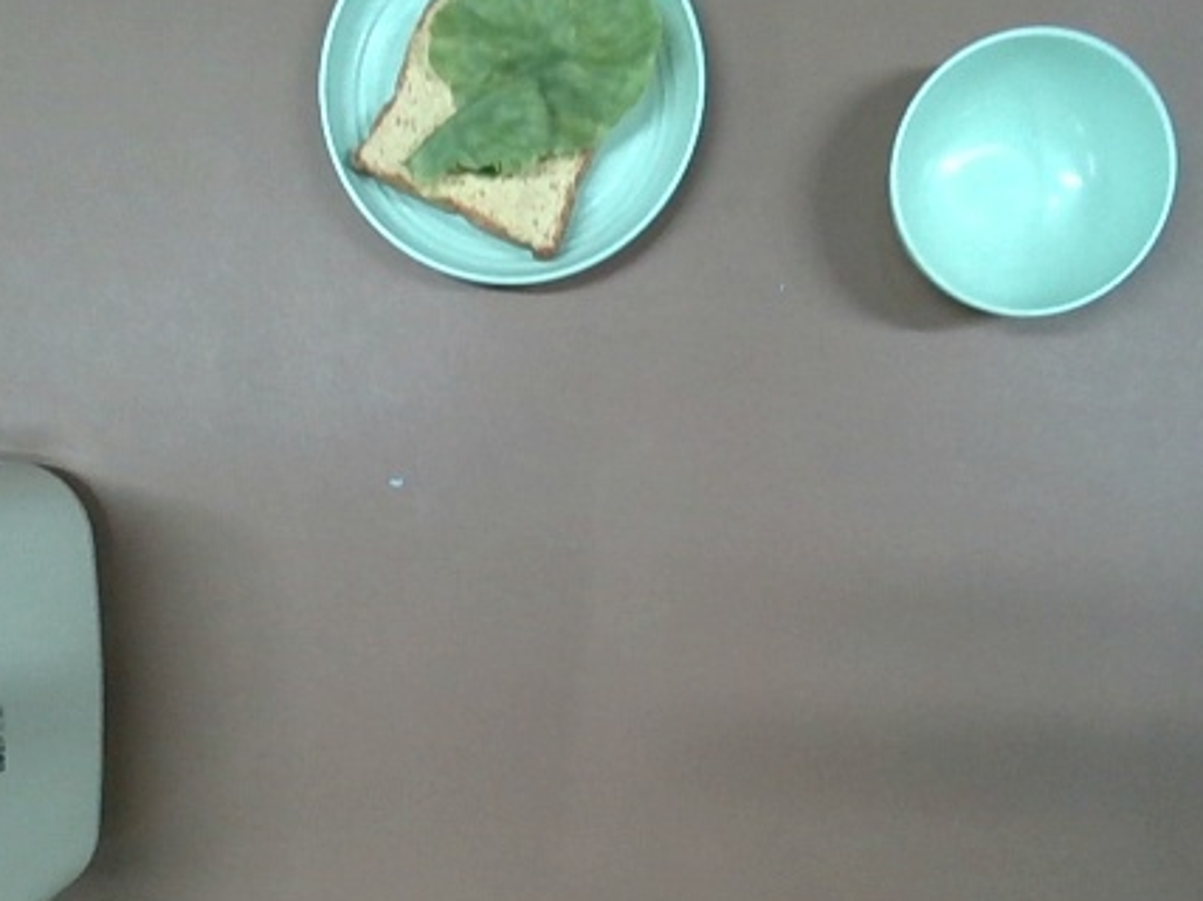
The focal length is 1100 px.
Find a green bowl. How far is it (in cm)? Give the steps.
Position in the image: (1032, 159)
Edge pixels: (891, 170), (1176, 170)
Apparent size = 1176 − 891 = 285 px
Actual size ≈ 13.8 cm
Depth = focal length × actual size / apparent size = 1100 × 13.8 / 285 = 53.3 cm
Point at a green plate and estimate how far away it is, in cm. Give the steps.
Position in the image: (643, 159)
Edge pixels: (319, 84), (702, 84)
Apparent size = 702 − 319 = 383 px
Actual size ≈ 20.0 cm
Depth = focal length × actual size / apparent size = 1100 × 20.0 / 383 = 57.4 cm
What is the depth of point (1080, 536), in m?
0.588
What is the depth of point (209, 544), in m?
0.614
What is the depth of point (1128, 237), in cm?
54.6
